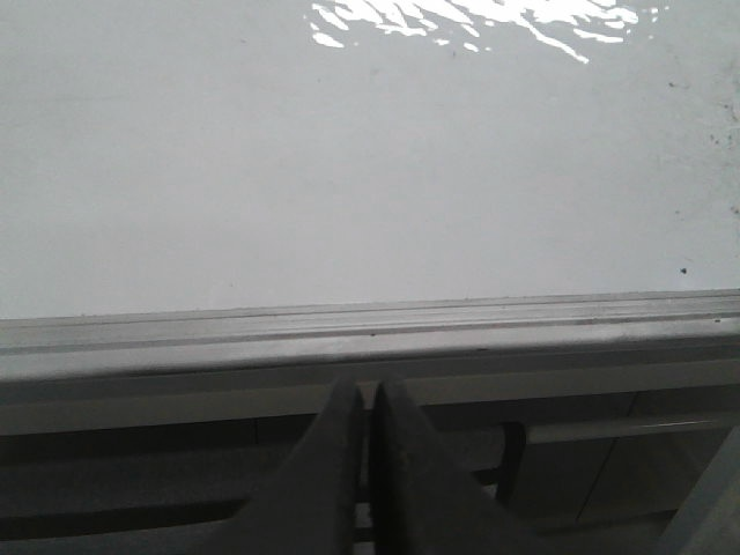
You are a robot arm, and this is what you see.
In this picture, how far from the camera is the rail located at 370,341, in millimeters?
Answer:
200
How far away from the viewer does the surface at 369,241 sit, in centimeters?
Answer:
21.3
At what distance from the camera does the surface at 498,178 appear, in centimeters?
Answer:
22.3
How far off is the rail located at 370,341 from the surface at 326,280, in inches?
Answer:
1.1
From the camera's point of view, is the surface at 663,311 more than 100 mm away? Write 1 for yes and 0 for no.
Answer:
1
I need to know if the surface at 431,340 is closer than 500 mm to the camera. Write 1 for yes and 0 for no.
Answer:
1
